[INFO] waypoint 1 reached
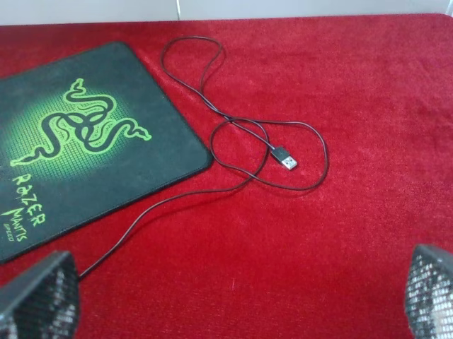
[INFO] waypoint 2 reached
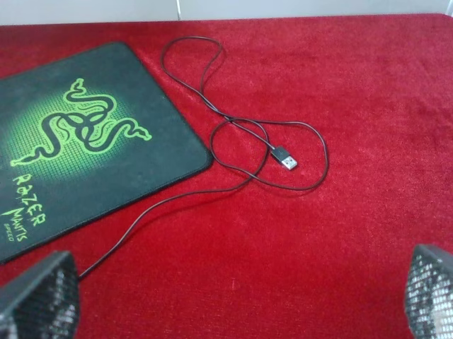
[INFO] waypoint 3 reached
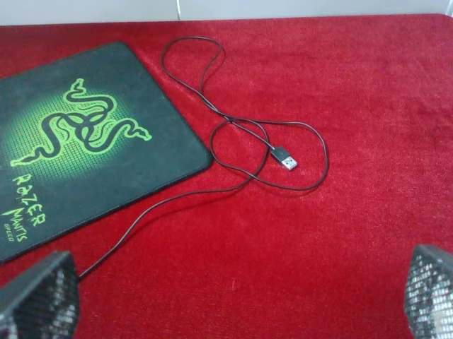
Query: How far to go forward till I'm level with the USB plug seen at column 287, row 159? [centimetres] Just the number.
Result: 33.0
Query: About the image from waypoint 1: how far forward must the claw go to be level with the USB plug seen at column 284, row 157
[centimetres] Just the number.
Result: 33.2
